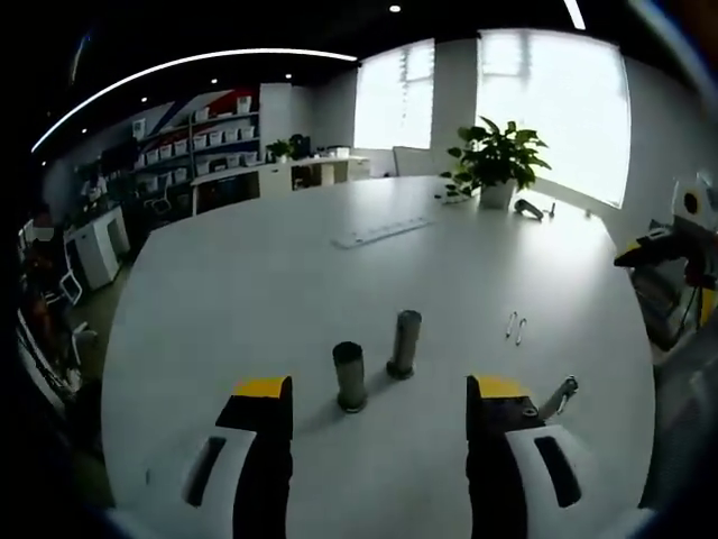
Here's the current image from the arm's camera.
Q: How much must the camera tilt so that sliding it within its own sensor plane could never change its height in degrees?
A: 60°
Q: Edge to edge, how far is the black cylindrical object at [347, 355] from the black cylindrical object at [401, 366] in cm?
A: 3.4 cm
